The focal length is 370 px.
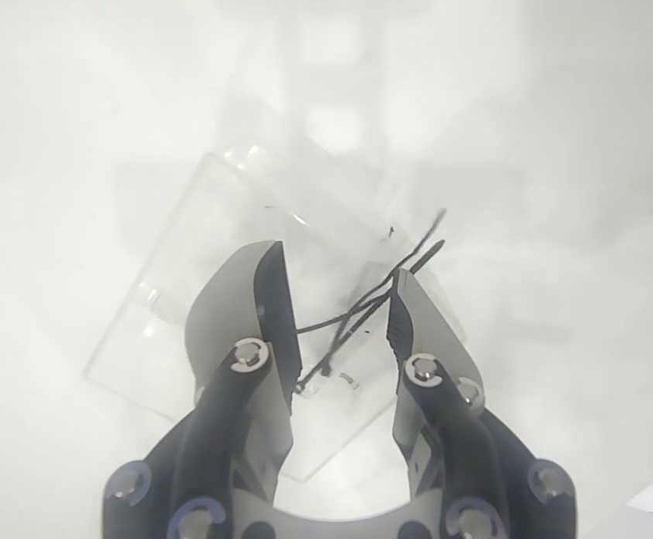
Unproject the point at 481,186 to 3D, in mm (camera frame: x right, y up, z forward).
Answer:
(58, 31, 136)

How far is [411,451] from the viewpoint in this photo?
82mm

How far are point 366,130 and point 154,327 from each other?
4.97 inches

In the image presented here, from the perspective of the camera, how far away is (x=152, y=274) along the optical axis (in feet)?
0.523

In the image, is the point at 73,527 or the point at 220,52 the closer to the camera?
the point at 220,52

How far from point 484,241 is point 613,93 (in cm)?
6.6

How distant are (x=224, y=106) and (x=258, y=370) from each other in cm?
9.3

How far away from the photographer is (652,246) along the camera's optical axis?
0.142 m

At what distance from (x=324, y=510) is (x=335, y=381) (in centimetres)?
10.7

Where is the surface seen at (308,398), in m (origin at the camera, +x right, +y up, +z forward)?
(-0.009, -0.065, 0.185)

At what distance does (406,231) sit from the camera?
0.475 feet

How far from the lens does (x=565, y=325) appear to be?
16.0cm

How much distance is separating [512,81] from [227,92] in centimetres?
9.6

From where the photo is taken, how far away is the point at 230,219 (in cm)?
14.7

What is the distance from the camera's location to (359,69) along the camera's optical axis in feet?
0.402

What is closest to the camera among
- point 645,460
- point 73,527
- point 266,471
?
point 266,471

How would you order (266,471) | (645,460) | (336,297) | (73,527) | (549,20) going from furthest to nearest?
(73,527)
(645,460)
(336,297)
(549,20)
(266,471)

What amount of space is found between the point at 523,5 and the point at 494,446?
128 millimetres

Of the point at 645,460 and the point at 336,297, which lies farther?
the point at 645,460

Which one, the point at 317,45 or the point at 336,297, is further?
the point at 336,297

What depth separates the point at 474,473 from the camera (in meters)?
0.065

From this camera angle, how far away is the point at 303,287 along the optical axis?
0.158 metres

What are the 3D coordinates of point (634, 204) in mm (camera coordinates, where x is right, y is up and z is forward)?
(120, 25, 135)
